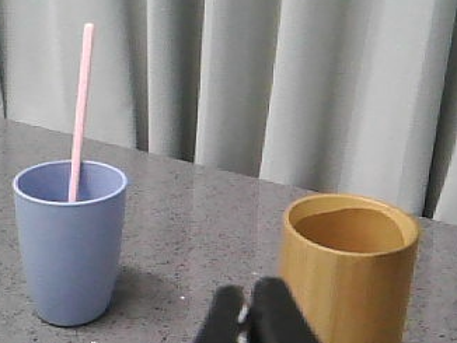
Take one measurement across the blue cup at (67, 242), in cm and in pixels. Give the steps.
True span ≈ 6.7 cm
Edge pixels: (20, 242), (119, 242)
Apparent span = 119 - 20 = 99 px
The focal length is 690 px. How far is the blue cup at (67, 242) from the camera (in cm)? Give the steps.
Depth = focal length × true span / apparent span = 690 × 6.7 / 99 = 46.7 cm
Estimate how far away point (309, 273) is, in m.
0.378
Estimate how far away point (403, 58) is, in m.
0.693
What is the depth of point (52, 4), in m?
0.831
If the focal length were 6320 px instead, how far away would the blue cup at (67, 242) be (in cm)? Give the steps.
Depth = focal length × true span / apparent span = 6320 × 6.7 / 99 = 427.7 cm
